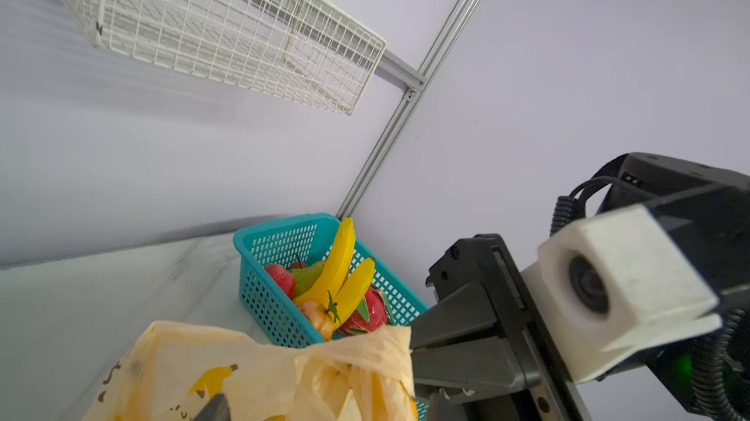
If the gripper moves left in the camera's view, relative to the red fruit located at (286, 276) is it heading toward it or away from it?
toward it
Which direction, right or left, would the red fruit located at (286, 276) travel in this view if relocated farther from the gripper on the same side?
left
